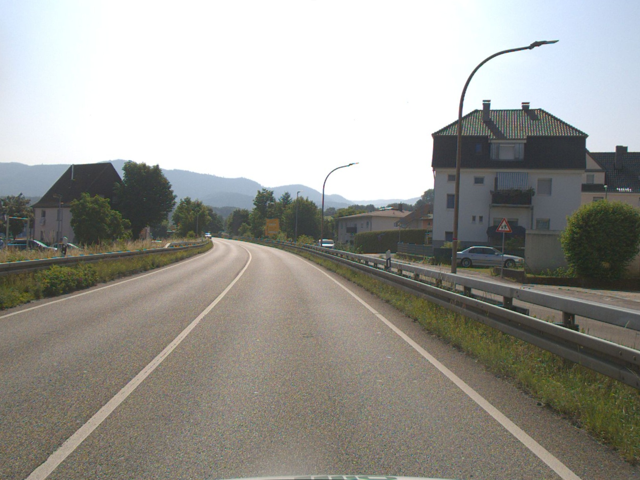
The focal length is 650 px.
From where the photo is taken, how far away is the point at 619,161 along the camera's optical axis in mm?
76303

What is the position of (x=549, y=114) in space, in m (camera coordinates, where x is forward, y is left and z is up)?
(57.24, -20.21, 10.57)

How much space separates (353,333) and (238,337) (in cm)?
186

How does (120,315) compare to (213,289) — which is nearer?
(120,315)

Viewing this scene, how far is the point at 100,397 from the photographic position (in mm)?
6203

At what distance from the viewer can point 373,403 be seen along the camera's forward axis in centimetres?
613

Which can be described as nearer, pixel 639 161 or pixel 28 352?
pixel 28 352

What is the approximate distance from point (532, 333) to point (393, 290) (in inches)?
358

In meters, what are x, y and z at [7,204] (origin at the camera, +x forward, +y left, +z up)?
(77.60, 37.89, 4.14)

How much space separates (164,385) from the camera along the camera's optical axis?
6.68 meters

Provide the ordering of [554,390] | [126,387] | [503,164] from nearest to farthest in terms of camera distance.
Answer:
[554,390], [126,387], [503,164]

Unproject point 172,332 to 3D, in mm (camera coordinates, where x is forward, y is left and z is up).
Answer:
(10434, 2397, -1429)

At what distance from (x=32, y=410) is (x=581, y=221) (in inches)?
1249

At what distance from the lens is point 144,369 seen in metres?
7.57

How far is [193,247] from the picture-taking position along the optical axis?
51581 mm

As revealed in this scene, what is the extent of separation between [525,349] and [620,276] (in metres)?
28.0

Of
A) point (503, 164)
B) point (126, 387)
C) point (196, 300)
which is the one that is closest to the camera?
point (126, 387)

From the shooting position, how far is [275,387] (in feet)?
22.0

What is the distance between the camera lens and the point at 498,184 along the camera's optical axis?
5404cm

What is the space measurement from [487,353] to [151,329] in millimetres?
5648

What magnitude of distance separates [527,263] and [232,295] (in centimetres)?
2503

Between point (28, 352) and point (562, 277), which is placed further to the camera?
point (562, 277)

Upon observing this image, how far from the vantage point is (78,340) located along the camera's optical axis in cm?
959
